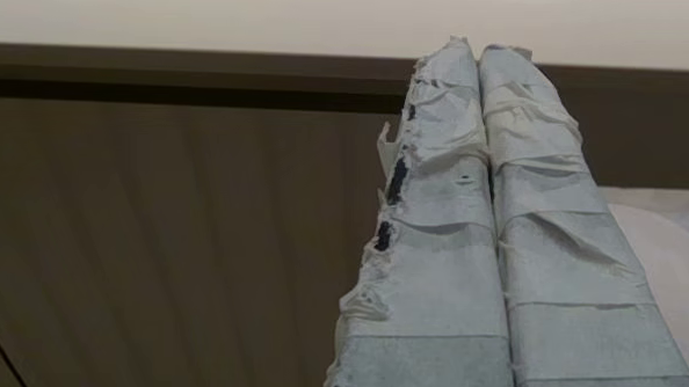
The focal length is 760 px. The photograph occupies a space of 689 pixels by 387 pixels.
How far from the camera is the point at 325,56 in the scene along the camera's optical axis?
38.1cm

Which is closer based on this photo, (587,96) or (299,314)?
(587,96)

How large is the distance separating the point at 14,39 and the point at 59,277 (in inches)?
7.98

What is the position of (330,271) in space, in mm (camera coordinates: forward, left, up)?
(516, 9, -51)

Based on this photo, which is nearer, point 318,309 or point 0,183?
point 0,183

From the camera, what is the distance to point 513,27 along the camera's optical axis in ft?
1.29

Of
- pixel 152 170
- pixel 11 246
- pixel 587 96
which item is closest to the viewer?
pixel 587 96

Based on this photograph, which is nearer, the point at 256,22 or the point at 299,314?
the point at 256,22

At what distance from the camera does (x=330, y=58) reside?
14.99 inches

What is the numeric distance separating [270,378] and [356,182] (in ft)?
0.82

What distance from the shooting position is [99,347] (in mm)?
614

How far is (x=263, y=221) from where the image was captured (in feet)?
1.58

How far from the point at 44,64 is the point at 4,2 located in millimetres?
53

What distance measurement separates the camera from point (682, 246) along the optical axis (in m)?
0.79

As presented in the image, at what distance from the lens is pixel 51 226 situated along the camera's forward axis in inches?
19.84

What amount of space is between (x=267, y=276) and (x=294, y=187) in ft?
0.31

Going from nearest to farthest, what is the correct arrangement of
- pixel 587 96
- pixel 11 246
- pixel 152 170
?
1. pixel 587 96
2. pixel 152 170
3. pixel 11 246

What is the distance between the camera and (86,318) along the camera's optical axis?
585mm

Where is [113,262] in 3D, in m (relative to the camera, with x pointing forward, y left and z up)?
(0.529, 0.154, -0.044)

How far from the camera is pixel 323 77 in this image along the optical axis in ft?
1.27

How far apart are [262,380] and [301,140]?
281 mm

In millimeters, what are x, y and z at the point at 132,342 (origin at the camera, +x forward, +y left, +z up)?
(607, 159, -111)

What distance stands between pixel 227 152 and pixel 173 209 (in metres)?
0.07
